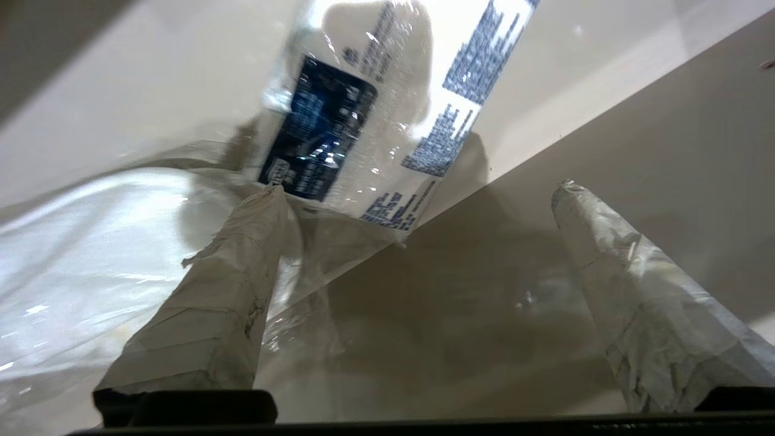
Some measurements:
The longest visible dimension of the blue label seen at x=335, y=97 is 2.6 in.
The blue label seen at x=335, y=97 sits 7.5 in from the camera.
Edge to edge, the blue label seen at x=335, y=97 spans 1.4 in.
